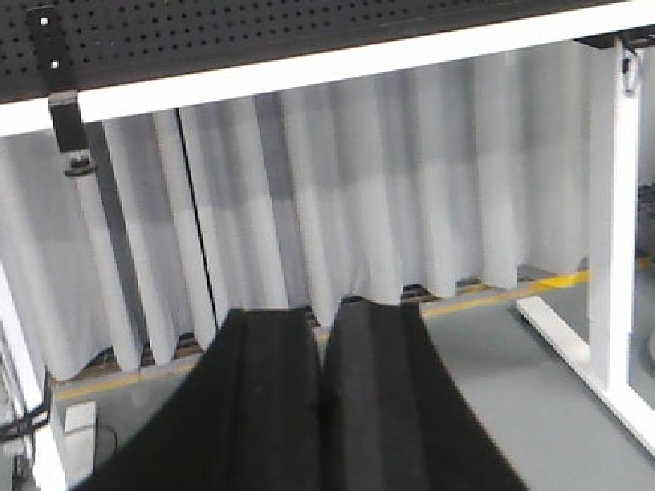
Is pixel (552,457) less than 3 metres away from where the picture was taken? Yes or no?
yes
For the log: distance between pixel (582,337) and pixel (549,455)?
about 0.40 metres
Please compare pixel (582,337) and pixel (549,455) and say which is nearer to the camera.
pixel (549,455)
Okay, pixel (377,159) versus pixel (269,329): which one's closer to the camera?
pixel (269,329)
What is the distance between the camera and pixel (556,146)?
about 1.76 metres
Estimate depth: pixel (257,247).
about 1.66 metres
